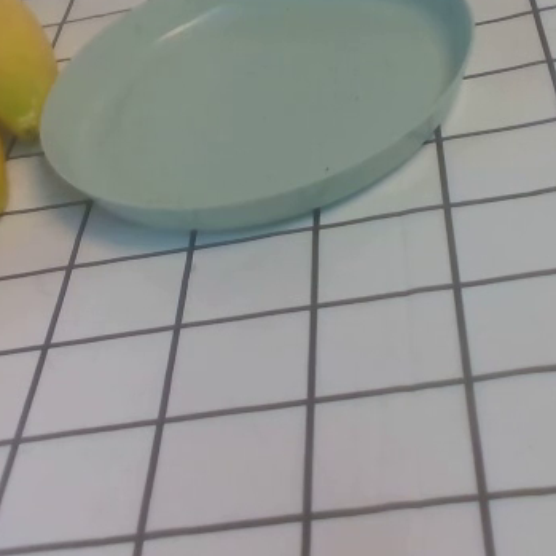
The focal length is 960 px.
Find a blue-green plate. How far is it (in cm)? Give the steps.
Pixel: (265, 88)
Edge pixels: (50, 162), (470, 22)
Size in pixels = √((470 - 50)² + (162 - 22)²) = 443 px
Actual size ≈ 18.9 cm
Distance from the camera = focal length × actual size / size in pixels = 960 × 18.9 / 443 = 41.0 cm
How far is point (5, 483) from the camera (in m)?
0.309
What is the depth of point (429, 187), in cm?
37.3
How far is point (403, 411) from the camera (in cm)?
29.3
